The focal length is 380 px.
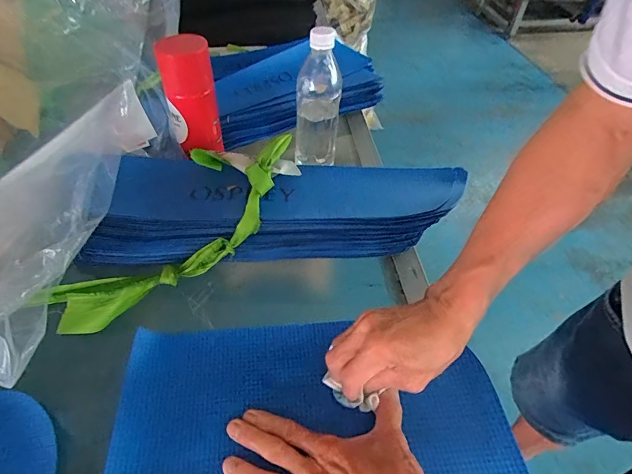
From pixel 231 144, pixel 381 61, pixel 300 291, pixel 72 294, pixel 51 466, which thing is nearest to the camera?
pixel 51 466

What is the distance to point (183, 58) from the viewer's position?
0.426 metres

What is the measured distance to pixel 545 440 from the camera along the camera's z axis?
725 millimetres

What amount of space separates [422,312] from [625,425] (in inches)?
13.52

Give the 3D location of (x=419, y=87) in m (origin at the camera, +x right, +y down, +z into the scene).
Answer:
(0.519, -0.759, 1.983)

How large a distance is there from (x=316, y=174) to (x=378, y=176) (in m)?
0.078

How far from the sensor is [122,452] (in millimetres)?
318

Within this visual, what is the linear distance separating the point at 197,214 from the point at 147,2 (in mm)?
349

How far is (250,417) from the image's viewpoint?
1.129ft

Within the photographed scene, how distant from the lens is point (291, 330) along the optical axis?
41.3 cm

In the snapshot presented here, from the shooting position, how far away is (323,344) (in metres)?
0.405

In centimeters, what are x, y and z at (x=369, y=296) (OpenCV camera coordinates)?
(11.4, 13.0, 84.1)

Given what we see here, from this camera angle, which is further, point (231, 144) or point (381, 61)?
point (381, 61)

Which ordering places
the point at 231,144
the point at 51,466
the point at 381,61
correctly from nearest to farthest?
the point at 51,466
the point at 231,144
the point at 381,61

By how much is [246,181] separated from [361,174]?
0.146 metres

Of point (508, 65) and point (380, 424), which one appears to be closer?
point (380, 424)

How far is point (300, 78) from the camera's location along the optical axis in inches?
19.60

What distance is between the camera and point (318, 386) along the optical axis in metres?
0.376

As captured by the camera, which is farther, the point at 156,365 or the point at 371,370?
the point at 156,365

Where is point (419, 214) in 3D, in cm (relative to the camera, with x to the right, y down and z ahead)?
(11.1, -2.4, 42.1)

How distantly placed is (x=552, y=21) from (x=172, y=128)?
2564mm

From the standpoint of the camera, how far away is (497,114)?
1998mm

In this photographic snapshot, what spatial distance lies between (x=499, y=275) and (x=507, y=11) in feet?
8.200
